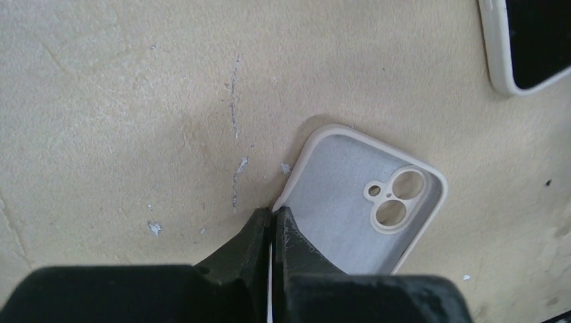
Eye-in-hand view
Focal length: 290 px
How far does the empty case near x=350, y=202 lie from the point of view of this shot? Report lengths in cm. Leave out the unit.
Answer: 15.6
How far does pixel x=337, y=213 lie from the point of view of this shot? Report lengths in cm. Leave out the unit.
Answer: 15.7
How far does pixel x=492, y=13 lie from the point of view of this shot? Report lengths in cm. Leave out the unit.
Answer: 12.7
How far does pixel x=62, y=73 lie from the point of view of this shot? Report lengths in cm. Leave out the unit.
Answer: 10.9
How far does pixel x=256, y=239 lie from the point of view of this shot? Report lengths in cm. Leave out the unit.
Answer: 9.7
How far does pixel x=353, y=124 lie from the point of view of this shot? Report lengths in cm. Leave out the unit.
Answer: 14.3
